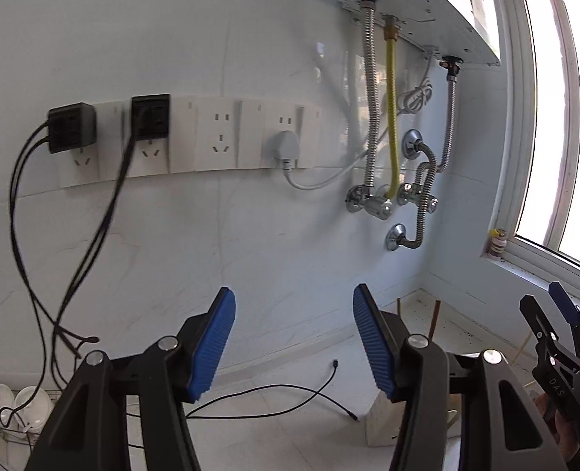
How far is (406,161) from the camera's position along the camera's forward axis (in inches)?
19.21

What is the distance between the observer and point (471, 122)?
512 millimetres

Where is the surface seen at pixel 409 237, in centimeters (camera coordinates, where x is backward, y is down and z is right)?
(-59.5, 0.7, 29.2)

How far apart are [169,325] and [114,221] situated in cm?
18.3

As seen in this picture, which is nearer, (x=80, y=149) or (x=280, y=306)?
(x=80, y=149)

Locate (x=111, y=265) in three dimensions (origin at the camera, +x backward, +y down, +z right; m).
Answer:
(-0.283, 0.040, -0.233)

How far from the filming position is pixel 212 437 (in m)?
0.333

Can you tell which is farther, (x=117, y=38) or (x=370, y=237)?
(x=370, y=237)

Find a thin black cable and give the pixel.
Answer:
(282, 386)

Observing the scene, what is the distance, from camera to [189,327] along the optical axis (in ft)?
0.296

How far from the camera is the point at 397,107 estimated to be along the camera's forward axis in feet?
1.299

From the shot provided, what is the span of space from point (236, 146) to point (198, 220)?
0.106 metres

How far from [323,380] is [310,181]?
0.389 m

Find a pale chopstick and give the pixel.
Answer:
(522, 348)

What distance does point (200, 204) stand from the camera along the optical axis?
0.320 m

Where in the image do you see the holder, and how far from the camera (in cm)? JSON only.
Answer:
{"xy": [379, 425], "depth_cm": 31.0}

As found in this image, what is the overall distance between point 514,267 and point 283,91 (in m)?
0.686

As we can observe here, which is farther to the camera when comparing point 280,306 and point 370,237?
point 370,237

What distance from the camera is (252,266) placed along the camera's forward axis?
0.396 meters

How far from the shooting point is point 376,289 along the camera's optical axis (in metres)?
0.601
